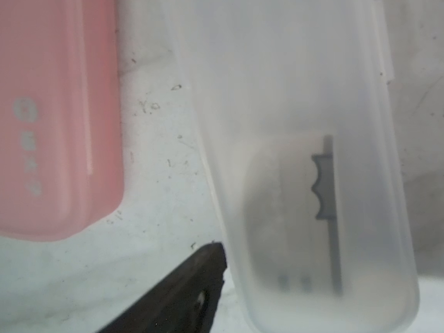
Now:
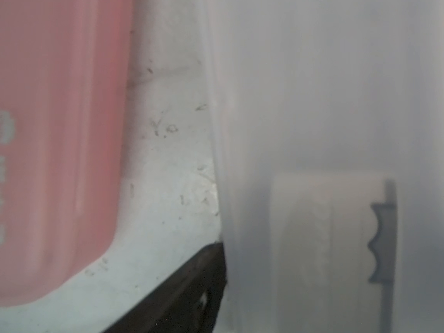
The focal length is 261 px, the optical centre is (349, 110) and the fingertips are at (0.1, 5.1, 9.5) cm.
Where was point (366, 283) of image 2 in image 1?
[314, 219]
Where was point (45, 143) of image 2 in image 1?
[64, 122]
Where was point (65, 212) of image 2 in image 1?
[84, 173]
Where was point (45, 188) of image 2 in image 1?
[68, 155]
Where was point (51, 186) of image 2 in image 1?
[72, 154]
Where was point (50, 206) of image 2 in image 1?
[73, 169]
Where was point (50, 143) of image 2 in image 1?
[68, 122]
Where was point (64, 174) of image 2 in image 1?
[80, 144]
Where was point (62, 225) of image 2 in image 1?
[83, 183]
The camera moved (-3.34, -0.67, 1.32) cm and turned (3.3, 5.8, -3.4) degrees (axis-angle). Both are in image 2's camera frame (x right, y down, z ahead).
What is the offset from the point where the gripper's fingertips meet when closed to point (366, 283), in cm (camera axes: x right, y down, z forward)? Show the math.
Match in image 1: (314, 219)
Lens distortion: small
Corrected for the turn = (314, 219) rotated by (-3.3, -5.8, 3.4) degrees = (278, 236)
Parallax in x = 278 - 366 = -88 px
Pixels from centre = 278 - 349 = -71 px
Depth = (focal length · move right - pixels from centre · move ahead) / parallax = (261 · (-3.34) - (-71) · 1.32) / (-88) = (-871.74 - (-93.72)) / (-88) = -778.02 / (-88) = 8.8 cm
Right of the camera ≈ 0.6 cm
Down from the camera ≈ 5.5 cm
Offset = (right, down, depth) - fingertips = (0.6, 5.5, 8.8) - (0.1, 5.1, 9.5) = (0.5, 0.4, -0.7) cm
Between the fingers? yes
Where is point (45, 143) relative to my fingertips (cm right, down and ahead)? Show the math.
Match in image 1: (64, 122)
Lens distortion: small
Corrected for the turn = (64, 122) rotated by (-3.3, -5.8, 3.4) degrees = (-3, 120)
Parallax in x = -3 - 45 = -48 px
Pixels from centre = -3 - 349 = -352 px
Depth = (focal length · move right - pixels from centre · move ahead) / parallax = (261 · (-3.34) - (-352) · 1.32) / (-48) = (-871.74 - (-464.64)) / (-48) = -407.1 / (-48) = 8.5 cm
Right of the camera = (x - centre x) · depth / focal length = (45 - 349) · 8.5 / 261 = -9.9 cm
Down from the camera = (y - centre y) · depth / focal length = (143 - 110) · 8.5 / 261 = 1.1 cm
Offset = (right, down, depth) - fingertips = (-9.9, 1.1, 8.5) - (0.1, 5.1, 9.5) = (-10.0, -4.0, -1.0) cm
Between the fingers? no
